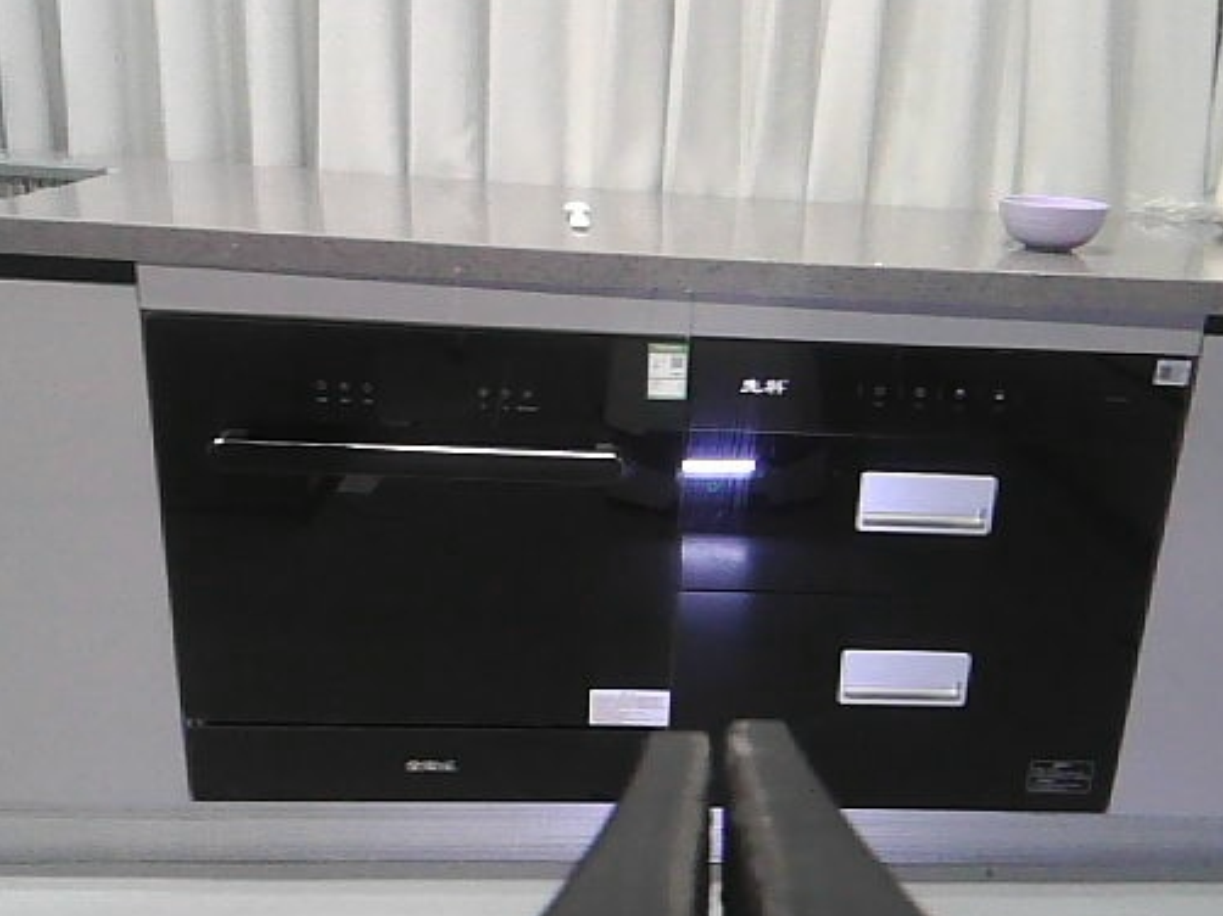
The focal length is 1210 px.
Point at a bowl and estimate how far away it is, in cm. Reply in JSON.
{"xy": [1041, 220], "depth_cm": 145.9}
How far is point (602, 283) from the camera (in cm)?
131.0
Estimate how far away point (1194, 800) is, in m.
1.624
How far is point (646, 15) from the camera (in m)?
1.812
